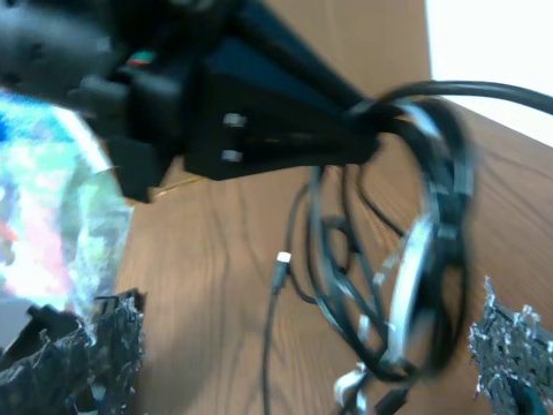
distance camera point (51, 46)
Around 14.2 cm.
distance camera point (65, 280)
Around 102.5 cm.
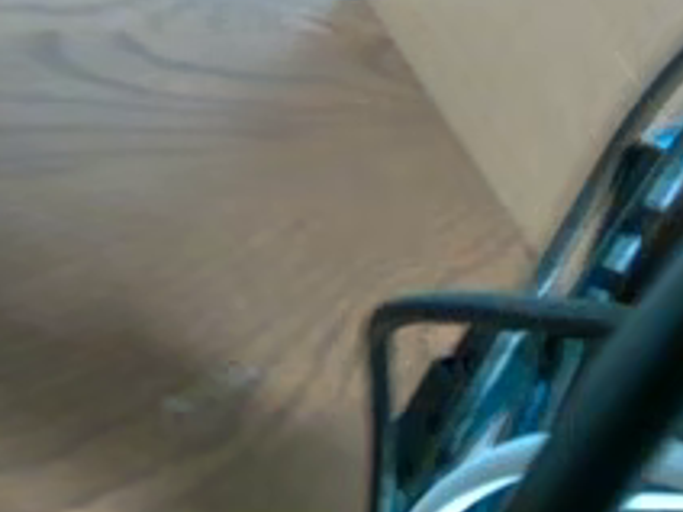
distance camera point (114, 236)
Around 58.5 cm.
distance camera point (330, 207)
Around 77.5 cm.
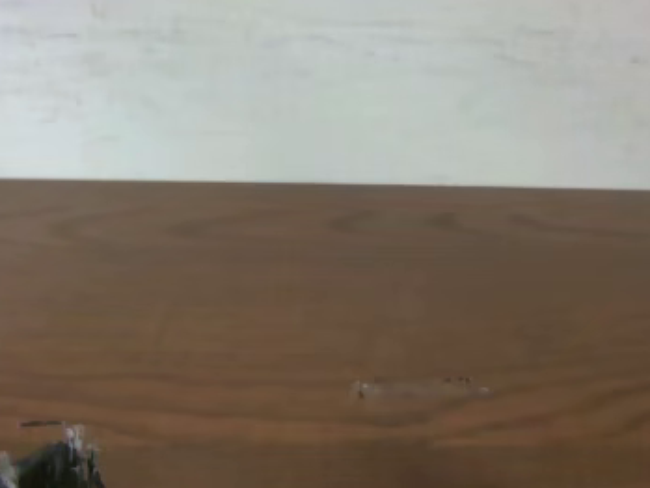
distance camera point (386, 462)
Around 30.6 cm.
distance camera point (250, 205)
Around 57.9 cm.
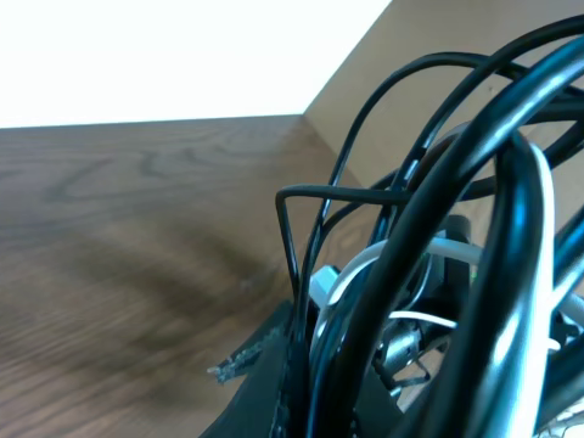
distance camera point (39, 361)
Around 35.4 cm.
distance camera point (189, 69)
Around 60.9 cm.
